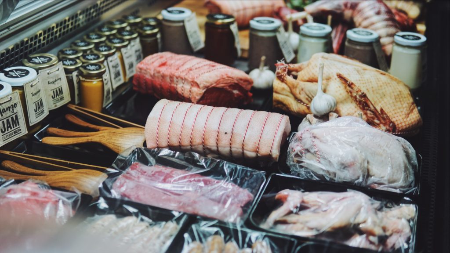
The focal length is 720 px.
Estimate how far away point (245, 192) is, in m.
1.058
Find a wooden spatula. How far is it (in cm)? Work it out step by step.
Pixel: (103, 138)
Edge pixels: (42, 140), (145, 137)
Apparent span = √((145 - 42)² + (140 - 137)²) = 103 px
Physical span ≈ 17.1 cm
Depth = focal length · physical span / apparent span = 720 · 17.1 / 103 = 119.5 cm
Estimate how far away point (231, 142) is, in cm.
114.4
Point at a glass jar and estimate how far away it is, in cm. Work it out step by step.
Pixel: (409, 58)
Edge pixels: (407, 31), (411, 90)
Apparent span = √((411 - 407)² + (90 - 31)²) = 59 px
Physical span ≈ 11.3 cm
Depth = focal length · physical span / apparent span = 720 · 11.3 / 59 = 137.9 cm
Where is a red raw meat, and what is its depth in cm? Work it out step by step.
Pixel: (183, 191)
Edge pixels: (117, 178), (250, 200)
Apparent span = √((250 - 117)² + (200 - 178)²) = 135 px
Physical span ≈ 19.8 cm
Depth = focal length · physical span / apparent span = 720 · 19.8 / 135 = 105.6 cm
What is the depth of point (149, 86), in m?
1.377
